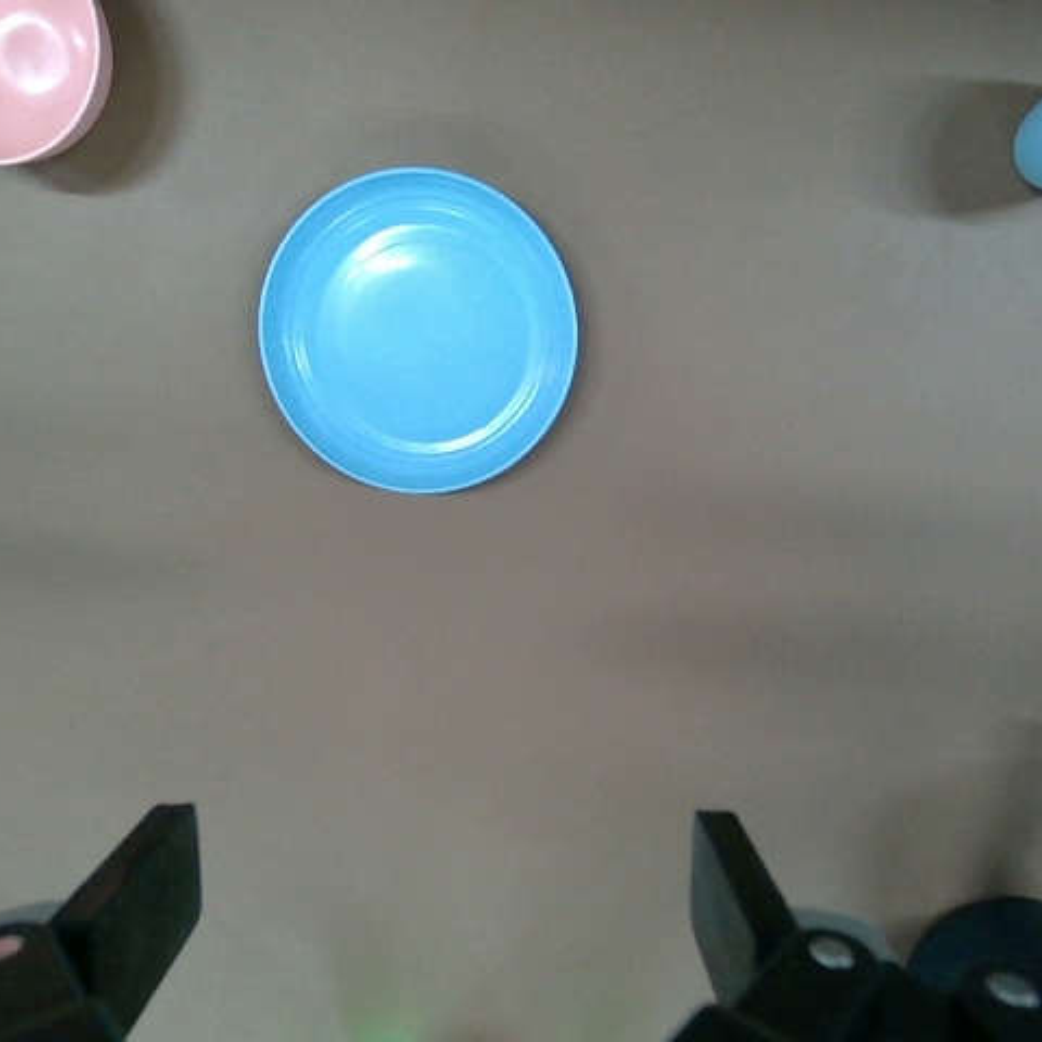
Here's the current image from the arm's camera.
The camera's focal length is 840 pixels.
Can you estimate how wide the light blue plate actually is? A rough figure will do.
Something like 20 centimeters.

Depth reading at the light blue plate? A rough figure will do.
Roughly 54 centimeters.

